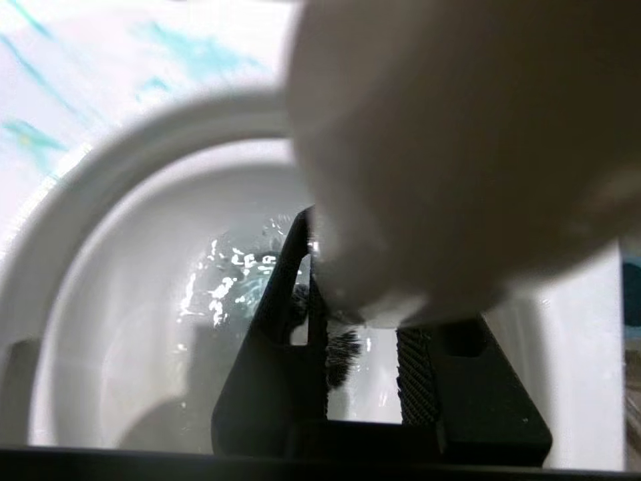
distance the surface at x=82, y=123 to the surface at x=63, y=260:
3 in
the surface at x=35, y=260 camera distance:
8 in
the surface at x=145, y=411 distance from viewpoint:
12 in
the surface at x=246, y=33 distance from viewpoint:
9 in
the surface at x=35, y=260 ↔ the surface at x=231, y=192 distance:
5 in
